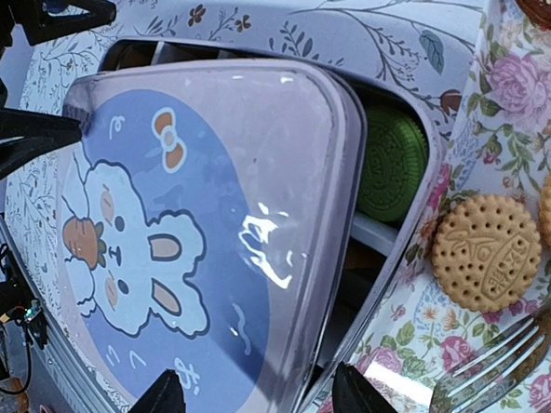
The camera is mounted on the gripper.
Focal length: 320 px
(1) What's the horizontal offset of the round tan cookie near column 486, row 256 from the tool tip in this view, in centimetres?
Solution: About 8.9 centimetres right, I think.
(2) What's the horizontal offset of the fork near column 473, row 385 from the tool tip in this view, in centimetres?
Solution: About 10.1 centimetres right, I think.
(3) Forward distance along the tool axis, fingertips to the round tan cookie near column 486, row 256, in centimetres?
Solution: Around 2.3 centimetres to go.
